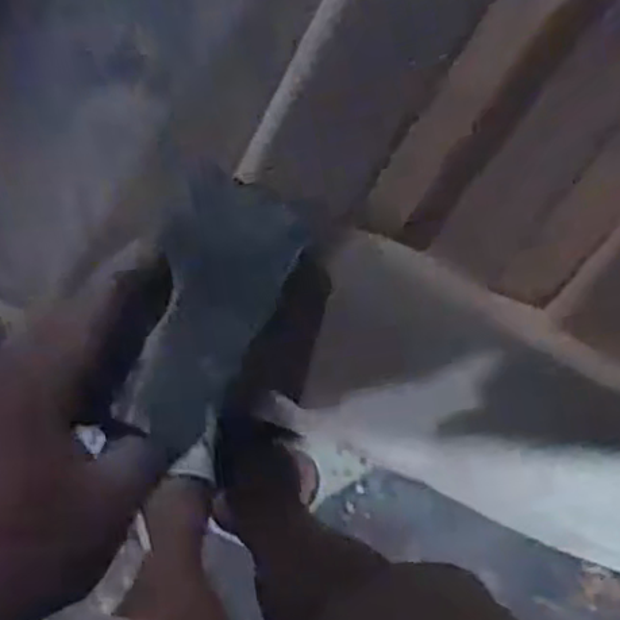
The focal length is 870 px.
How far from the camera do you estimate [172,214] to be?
372mm

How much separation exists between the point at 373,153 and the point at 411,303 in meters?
0.067

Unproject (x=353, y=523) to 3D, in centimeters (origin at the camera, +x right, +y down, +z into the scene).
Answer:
(6.4, 33.2, 135.3)

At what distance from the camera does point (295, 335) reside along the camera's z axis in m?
0.400

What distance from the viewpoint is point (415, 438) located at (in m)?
0.411

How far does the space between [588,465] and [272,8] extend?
26.1 centimetres

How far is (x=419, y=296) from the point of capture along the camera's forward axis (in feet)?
1.259

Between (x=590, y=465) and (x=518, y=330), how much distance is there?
7.6cm

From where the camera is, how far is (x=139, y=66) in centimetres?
42.5

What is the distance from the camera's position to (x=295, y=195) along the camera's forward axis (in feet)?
1.217

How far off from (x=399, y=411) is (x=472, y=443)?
0.115ft

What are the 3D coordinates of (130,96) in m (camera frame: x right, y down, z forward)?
(-0.089, -0.104, 0.427)

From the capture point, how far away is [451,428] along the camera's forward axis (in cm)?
40.4

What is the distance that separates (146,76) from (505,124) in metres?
0.172

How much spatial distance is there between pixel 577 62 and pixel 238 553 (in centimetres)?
75.3

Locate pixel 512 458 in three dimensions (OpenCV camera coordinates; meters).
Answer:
(0.089, 0.068, 0.406)

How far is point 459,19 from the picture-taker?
0.334m

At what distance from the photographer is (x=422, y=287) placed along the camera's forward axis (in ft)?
1.253
